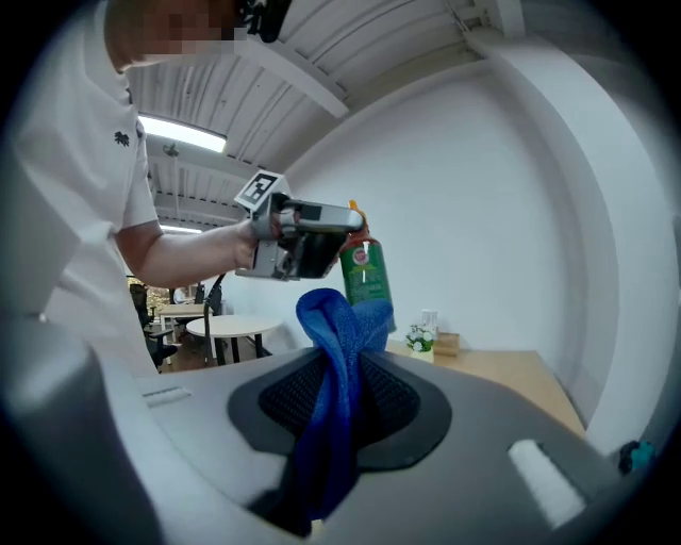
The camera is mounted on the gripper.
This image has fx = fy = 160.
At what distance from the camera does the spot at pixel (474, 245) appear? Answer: Looks like 684 mm.
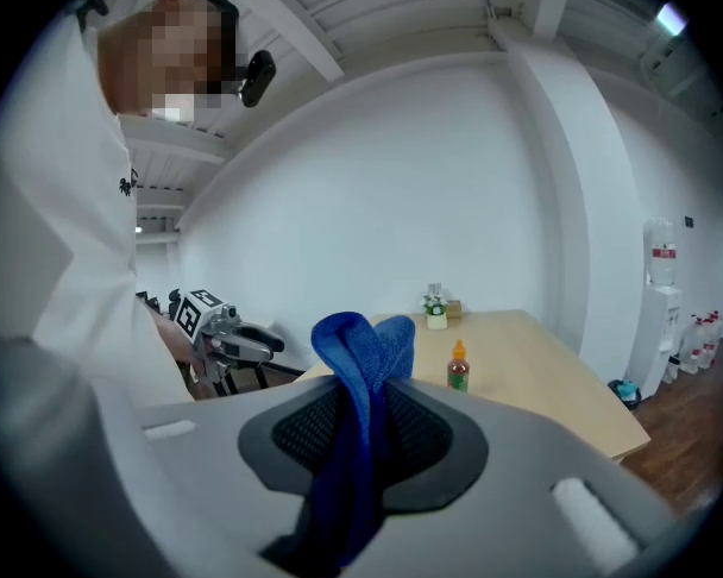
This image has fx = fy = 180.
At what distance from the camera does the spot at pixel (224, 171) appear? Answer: Looks like 1748 mm.
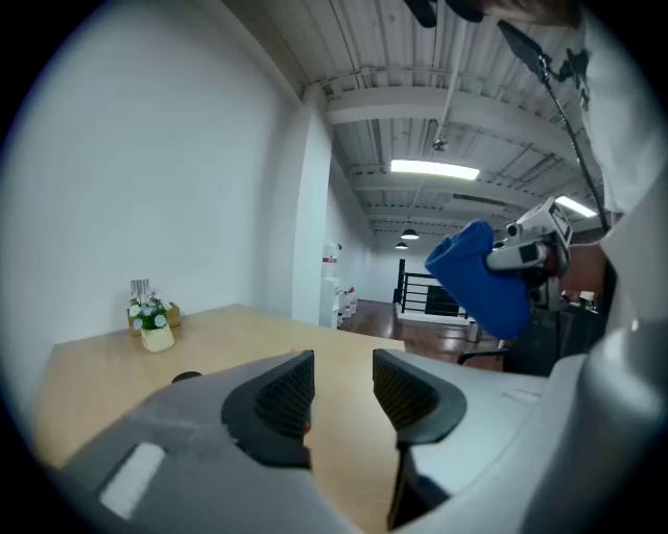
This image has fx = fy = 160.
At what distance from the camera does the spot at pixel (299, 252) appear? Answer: Looks like 1189 mm.
